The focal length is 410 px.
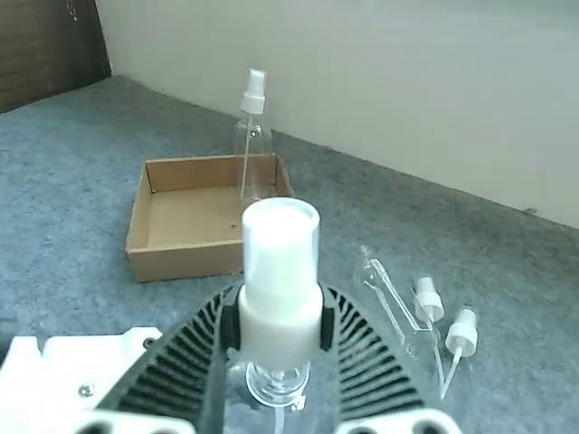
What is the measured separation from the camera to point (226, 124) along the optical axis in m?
0.612

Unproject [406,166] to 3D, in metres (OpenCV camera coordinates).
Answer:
(0.137, -0.065, 0.522)

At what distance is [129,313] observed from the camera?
34.6 cm

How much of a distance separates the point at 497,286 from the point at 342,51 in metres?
0.313

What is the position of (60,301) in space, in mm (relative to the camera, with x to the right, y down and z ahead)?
(-206, 72, 352)

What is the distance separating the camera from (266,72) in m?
0.561

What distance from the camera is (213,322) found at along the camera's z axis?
107 mm

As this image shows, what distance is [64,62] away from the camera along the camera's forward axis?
0.664 meters

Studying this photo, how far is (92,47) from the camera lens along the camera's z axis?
0.692m

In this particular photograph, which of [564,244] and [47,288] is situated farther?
[564,244]

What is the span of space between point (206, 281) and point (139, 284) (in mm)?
60

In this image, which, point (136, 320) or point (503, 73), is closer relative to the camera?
point (136, 320)

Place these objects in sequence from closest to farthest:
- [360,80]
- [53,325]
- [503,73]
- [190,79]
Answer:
1. [53,325]
2. [503,73]
3. [360,80]
4. [190,79]

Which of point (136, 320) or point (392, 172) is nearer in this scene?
point (136, 320)

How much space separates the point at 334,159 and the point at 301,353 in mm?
448

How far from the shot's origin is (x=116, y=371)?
154 mm

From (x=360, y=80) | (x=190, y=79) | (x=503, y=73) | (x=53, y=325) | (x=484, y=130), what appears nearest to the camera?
(x=53, y=325)

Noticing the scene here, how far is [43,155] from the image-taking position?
0.526 m

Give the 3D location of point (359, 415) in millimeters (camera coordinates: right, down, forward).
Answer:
(11, 38, 78)

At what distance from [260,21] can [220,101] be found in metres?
0.149

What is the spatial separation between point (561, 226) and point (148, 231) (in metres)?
0.444

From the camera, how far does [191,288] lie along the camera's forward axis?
1.210 ft

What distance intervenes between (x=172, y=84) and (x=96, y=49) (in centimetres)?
15.8
